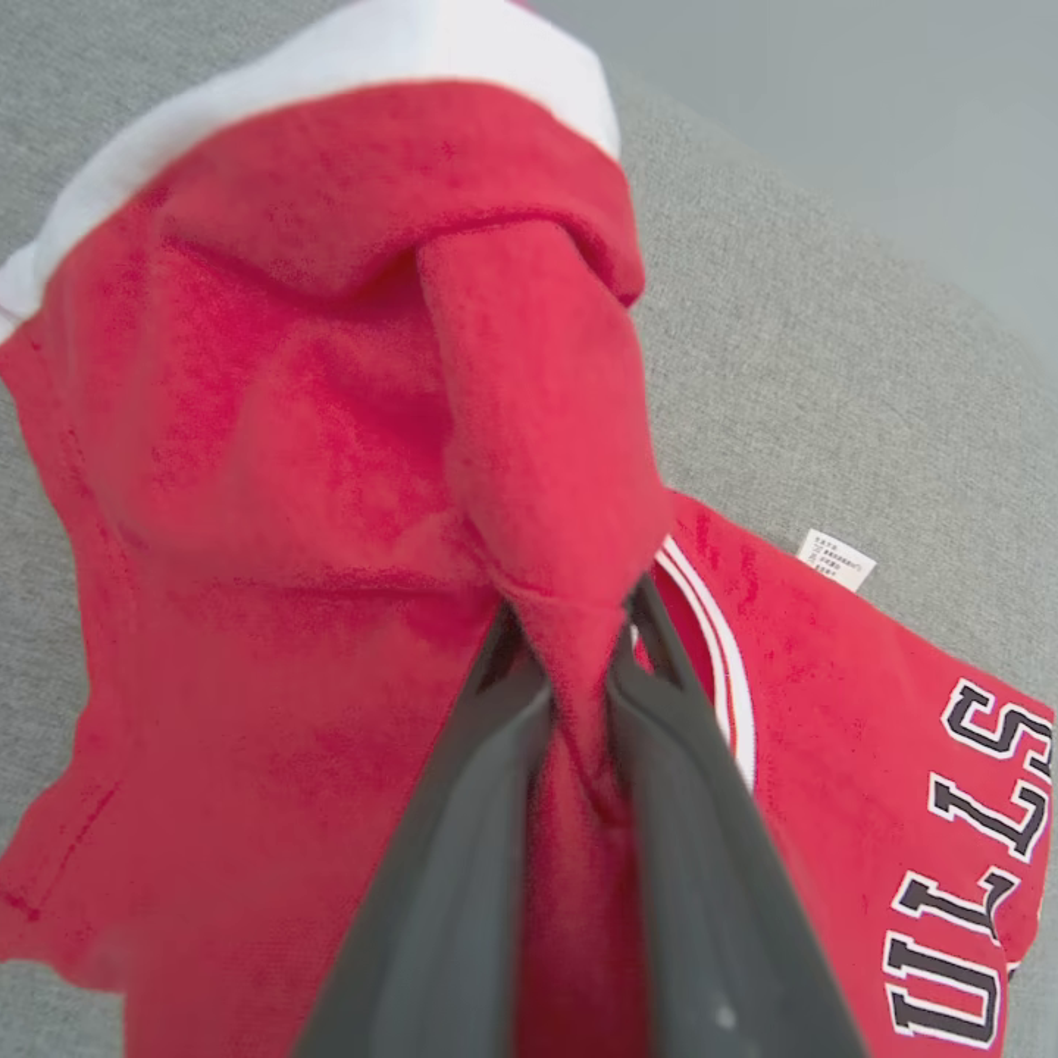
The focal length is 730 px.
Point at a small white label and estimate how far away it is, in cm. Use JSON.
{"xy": [833, 559], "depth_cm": 24.4}
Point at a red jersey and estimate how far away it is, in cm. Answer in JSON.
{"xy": [861, 733], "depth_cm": 22.1}
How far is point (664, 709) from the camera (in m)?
0.076
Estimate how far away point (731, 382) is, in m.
0.273
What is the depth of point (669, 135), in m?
0.298
